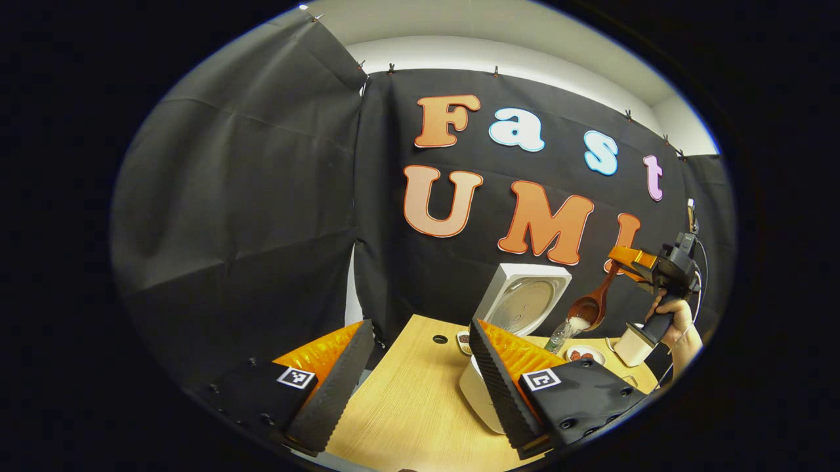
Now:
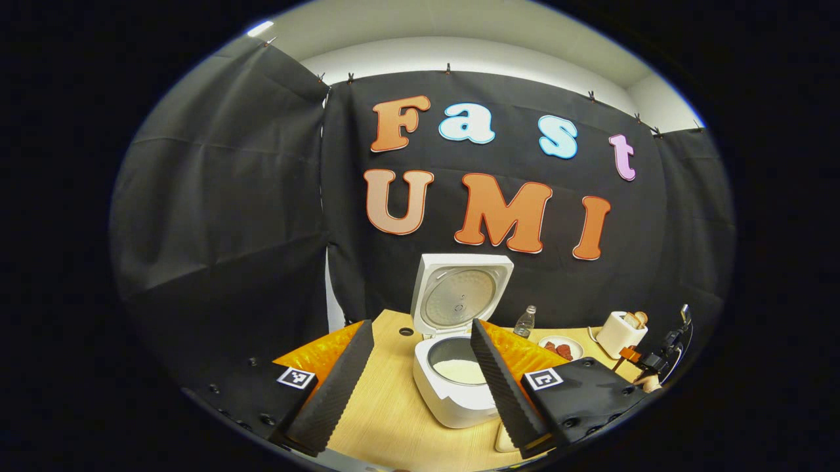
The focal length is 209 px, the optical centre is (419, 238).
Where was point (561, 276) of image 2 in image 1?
[590, 289]
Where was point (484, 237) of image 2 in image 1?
[527, 246]
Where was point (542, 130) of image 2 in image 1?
[587, 145]
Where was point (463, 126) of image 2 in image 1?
[513, 131]
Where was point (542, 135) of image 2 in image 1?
[587, 149]
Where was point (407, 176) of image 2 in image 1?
[453, 176]
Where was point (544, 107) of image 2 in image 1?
[588, 122]
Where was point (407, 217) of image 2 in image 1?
[449, 220]
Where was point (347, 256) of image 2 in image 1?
[373, 255]
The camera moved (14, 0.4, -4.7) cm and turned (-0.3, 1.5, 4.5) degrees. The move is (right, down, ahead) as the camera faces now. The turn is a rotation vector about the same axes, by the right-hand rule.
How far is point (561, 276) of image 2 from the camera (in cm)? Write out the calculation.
Same point in image 1: (590, 289)
Lens distortion: too large to triangulate
Depth: about 71.5 cm
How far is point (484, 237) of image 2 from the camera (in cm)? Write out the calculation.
Same point in image 1: (527, 246)
Lens distortion: too large to triangulate
Depth: about 77.4 cm
